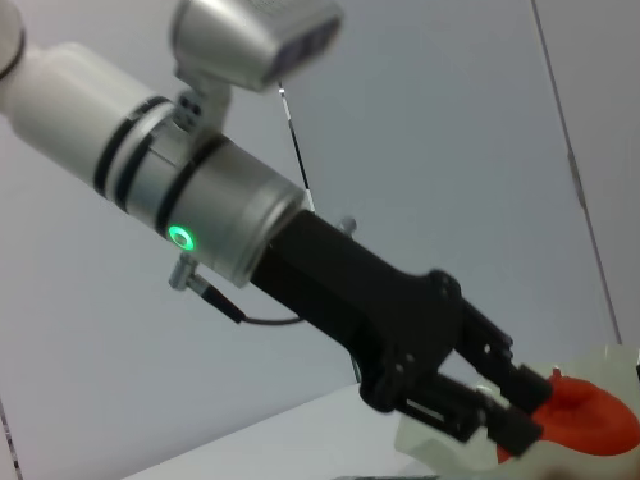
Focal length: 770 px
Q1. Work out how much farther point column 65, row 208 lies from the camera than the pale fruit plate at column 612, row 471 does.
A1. 0.416m

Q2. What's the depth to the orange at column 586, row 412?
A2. 0.465m

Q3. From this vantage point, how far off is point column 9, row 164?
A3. 0.819m

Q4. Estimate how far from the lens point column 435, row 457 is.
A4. 0.476m

